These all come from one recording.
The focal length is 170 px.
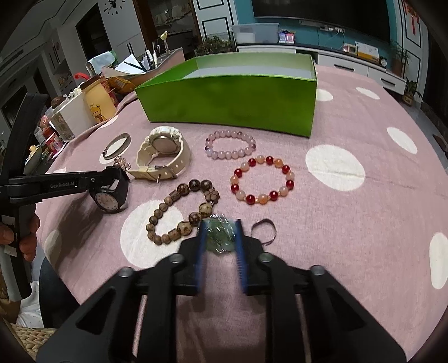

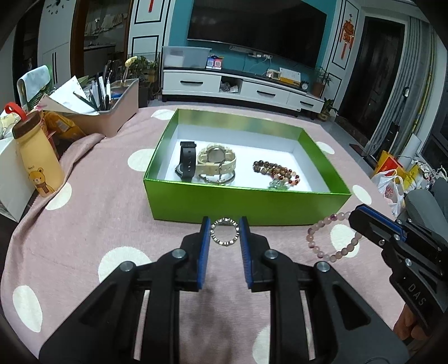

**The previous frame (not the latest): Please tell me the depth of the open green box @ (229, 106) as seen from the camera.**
Approx. 203 mm

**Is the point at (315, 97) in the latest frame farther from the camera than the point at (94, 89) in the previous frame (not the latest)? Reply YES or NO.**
YES

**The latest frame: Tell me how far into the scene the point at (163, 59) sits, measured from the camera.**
Approx. 1354 mm

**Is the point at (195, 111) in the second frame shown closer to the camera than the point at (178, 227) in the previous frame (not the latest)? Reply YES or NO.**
NO

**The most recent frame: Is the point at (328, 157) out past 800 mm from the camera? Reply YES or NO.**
NO

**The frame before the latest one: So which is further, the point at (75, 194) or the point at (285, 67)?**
The point at (285, 67)

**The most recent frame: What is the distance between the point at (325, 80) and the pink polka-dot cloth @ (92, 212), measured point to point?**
Approx. 2747 mm

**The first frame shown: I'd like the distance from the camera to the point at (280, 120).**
Approx. 189 mm

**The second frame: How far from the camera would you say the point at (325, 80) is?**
Approx. 1862 mm

